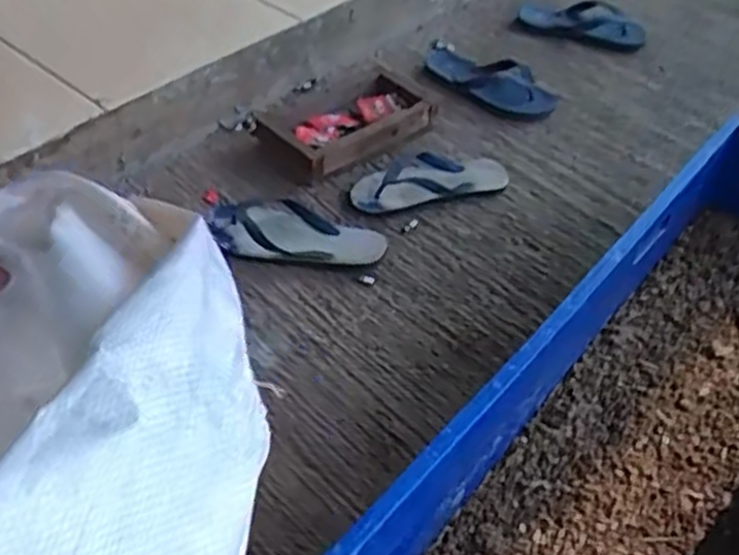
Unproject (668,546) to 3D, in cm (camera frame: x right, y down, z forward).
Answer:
(30.0, 26.9, 80.4)

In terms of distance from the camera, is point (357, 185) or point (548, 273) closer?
point (548, 273)

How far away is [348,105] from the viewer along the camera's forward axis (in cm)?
142.3

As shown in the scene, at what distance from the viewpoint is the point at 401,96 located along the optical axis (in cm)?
136.7

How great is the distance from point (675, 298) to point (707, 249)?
0.385ft

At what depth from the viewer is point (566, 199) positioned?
1250 mm

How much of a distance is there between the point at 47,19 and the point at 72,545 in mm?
1677

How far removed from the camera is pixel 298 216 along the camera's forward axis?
46.22 inches

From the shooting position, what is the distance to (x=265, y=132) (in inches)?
50.01

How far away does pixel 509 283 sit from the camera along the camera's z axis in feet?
3.666

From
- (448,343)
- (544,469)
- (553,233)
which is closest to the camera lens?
(544,469)

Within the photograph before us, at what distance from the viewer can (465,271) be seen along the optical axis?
44.76 inches

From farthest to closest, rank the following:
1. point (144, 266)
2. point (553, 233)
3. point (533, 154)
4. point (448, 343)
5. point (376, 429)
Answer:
point (533, 154)
point (553, 233)
point (448, 343)
point (376, 429)
point (144, 266)

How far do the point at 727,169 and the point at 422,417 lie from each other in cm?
54.9

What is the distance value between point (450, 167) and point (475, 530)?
0.662m

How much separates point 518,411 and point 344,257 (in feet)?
1.279

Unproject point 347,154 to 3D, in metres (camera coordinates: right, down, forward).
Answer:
(-0.035, -0.199, 1.297)

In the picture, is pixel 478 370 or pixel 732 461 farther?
pixel 478 370

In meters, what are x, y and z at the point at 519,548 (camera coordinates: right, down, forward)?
(0.149, 0.268, 0.795)

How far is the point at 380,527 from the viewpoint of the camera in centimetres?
63.8

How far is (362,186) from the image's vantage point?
1.275m

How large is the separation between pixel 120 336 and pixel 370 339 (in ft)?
2.555

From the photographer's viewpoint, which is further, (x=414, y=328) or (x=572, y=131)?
(x=572, y=131)
